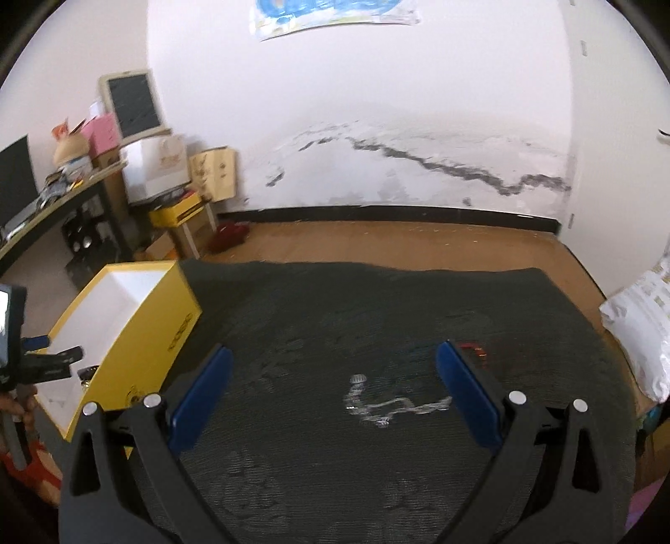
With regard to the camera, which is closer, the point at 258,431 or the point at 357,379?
the point at 258,431

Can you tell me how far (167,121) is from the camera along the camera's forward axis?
132.0 cm

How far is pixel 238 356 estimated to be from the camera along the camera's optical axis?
0.32 meters

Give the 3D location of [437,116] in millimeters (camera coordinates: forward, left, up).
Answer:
(1139, -554, 870)

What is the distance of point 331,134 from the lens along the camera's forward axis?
1.31m

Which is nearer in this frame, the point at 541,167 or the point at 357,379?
the point at 357,379

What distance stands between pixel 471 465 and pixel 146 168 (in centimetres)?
161.3

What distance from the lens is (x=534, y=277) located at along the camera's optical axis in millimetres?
391

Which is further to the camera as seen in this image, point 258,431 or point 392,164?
point 392,164

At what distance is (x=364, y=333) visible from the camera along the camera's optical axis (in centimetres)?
34.0

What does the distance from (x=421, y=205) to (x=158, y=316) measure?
1495 mm

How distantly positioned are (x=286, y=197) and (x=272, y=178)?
0.513 feet

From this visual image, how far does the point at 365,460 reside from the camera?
0.666 feet

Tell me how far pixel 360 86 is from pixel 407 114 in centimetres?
30.2

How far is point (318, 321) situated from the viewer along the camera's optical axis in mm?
365

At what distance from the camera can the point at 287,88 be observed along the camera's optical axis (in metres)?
1.17

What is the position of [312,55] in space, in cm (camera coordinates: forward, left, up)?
(103.3, 13.7, 121.1)

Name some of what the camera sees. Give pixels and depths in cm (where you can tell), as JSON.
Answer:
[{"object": "red bracelet", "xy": [475, 348]}, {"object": "silver chain", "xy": [387, 408]}, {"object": "dark mat", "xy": [377, 301], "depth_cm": 38.7}]
